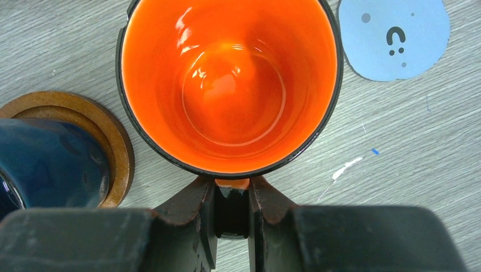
1. As seen in the frame, on which horizontal side of the light-blue coaster near (395, 30) are the fingertips?
Left
2. Can you tell me whether moving the gripper 6 cm forward would leave its fingertips short of the light-blue coaster near (395, 30)? Answer yes or no.
Yes
3. The light-blue coaster near (395, 30) doesn't move. Which way, right or left, does the orange cup need to travel in the image to reach it?
Right
